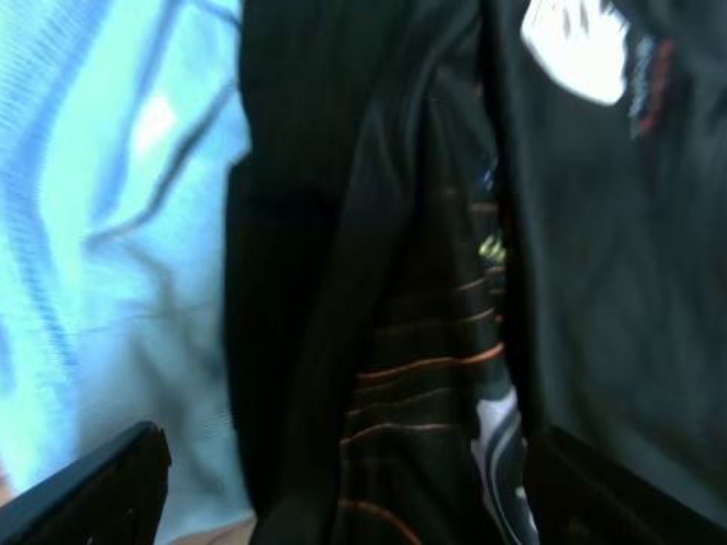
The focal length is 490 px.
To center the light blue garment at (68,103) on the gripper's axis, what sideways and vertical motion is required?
Relative to where the gripper currently aims, the light blue garment lies 6.5 cm to the left and 5.9 cm up.
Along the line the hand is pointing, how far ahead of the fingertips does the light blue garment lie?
The approach depth from the fingertips to the light blue garment is about 4.8 cm.
